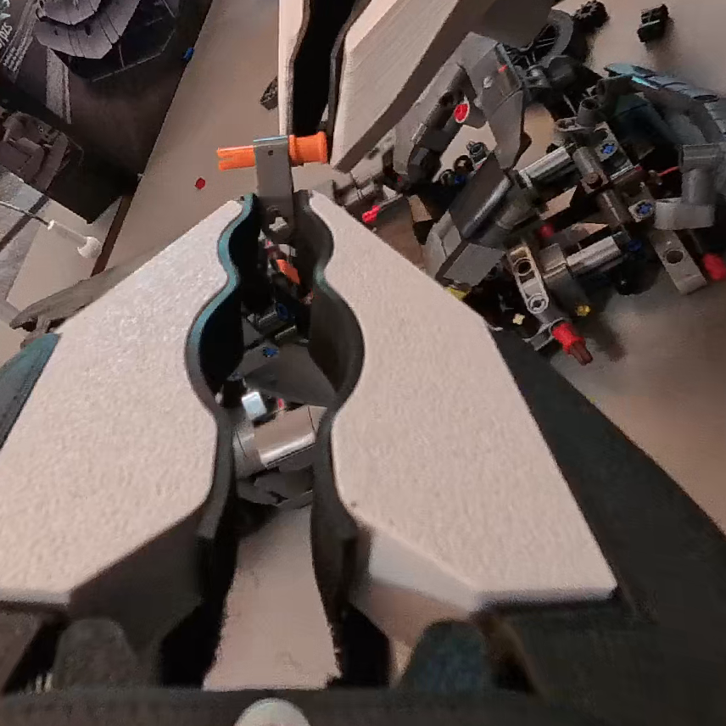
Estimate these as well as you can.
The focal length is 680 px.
What's the depth of pixel (178, 84) in this frame?
=> Roughly 57.9 cm from the viewpoint.
How far off is pixel (620, 111) from pixel (539, 625)?
=> I get 24.8 cm.
How far do you reckon pixel (178, 84) is from pixel (207, 583)?
=> About 59.4 cm apart.
What's the as-the-crow-flies distance from pixel (625, 572) to pixel (583, 436)?
=> My estimate is 1.7 cm.
Compare the depth of pixel (625, 572) and pixel (337, 343); which is closer to the camera?
=> Pixel (625, 572), I think.
Check whether the distance from the camera to pixel (207, 583) is below 10 cm. True or false?
=> true
Say which is nearer to the lens: pixel (620, 111) or pixel (539, 625).
=> Pixel (539, 625) sits closer.
